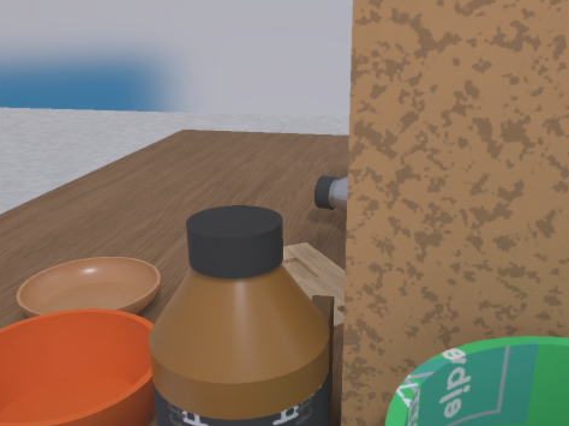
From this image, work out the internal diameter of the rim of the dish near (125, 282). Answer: 88 mm
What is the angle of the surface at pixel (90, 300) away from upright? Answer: 90 degrees
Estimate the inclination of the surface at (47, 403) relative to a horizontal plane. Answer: 0 degrees
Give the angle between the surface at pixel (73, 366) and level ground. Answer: 68 degrees
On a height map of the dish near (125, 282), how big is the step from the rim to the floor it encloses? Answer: 15 mm
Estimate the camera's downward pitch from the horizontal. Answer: 19 degrees
